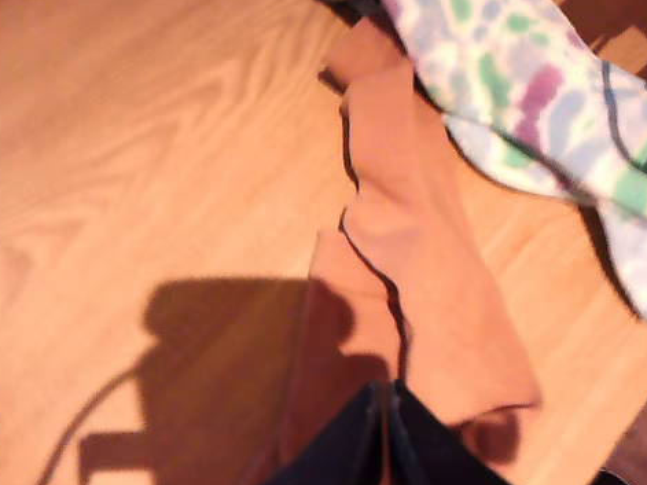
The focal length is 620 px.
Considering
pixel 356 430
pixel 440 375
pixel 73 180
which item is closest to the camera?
pixel 356 430

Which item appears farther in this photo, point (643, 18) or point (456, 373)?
point (643, 18)

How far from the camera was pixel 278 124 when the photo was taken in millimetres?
354

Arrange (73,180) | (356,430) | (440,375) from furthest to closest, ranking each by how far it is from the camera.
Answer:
(73,180) > (440,375) > (356,430)

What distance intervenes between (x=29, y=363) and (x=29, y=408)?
2.1 centimetres

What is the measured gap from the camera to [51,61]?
367mm

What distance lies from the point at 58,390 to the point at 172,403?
53mm

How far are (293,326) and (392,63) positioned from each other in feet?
0.481

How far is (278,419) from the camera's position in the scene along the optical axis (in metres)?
0.292

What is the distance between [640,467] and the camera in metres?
0.963

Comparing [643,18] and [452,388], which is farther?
[643,18]

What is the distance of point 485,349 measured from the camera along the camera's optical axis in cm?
30.4

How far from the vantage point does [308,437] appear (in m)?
0.283

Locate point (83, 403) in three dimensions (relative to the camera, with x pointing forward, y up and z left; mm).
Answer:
(294, -75, 111)

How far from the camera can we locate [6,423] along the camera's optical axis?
0.954 feet

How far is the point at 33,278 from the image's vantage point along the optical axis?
12.49 inches

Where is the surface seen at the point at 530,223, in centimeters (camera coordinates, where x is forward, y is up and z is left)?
(33.3, 1.1, -11.3)

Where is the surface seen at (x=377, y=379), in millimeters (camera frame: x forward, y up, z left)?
(297, -67, -26)

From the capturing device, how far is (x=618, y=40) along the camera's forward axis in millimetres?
381

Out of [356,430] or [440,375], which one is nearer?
[356,430]

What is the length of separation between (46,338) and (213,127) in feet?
0.457

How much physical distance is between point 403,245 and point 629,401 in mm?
137

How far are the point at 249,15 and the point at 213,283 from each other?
17.0cm
